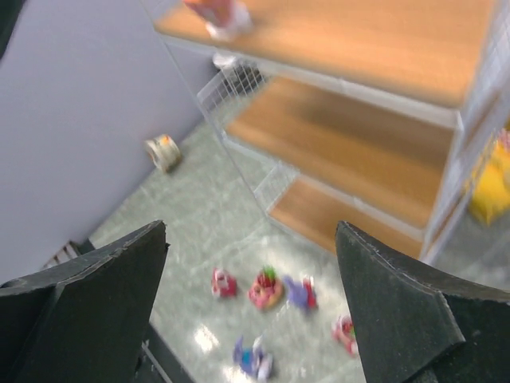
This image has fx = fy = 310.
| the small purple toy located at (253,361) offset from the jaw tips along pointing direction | 2.1 centimeters |
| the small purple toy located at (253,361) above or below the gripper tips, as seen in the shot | below |
